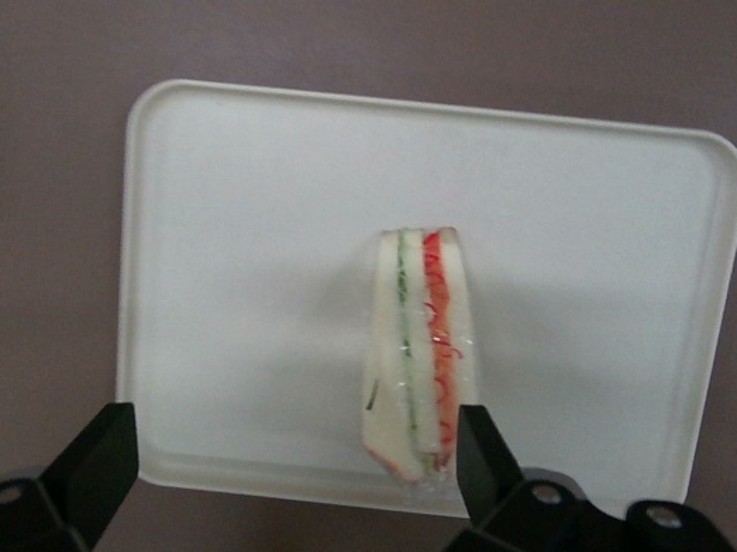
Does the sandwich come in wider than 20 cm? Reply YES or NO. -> NO
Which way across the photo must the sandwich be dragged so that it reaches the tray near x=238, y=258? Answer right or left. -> left
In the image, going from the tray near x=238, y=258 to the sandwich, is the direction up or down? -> down
